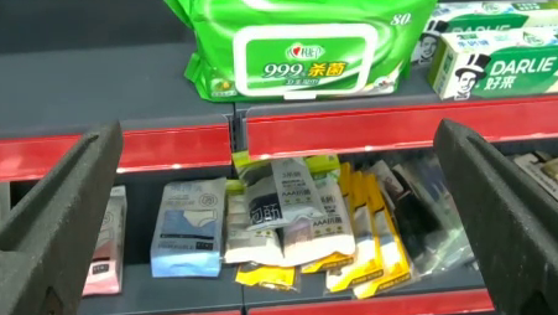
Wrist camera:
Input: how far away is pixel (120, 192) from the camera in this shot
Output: 0.773 m
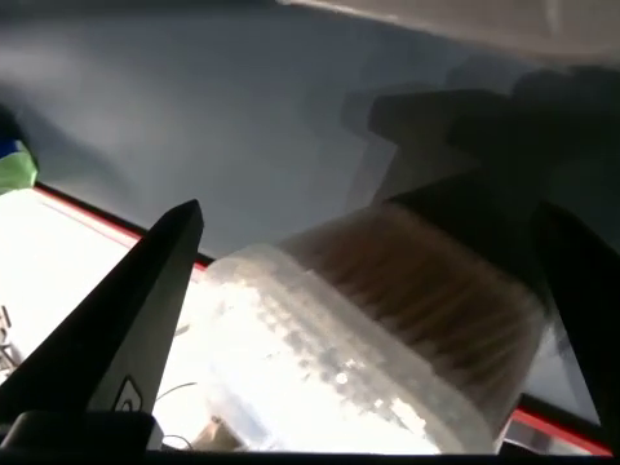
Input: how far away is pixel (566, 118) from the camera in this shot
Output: 0.125 m
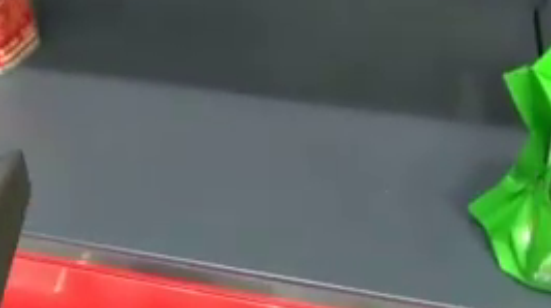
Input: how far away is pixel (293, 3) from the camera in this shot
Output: 0.494 m
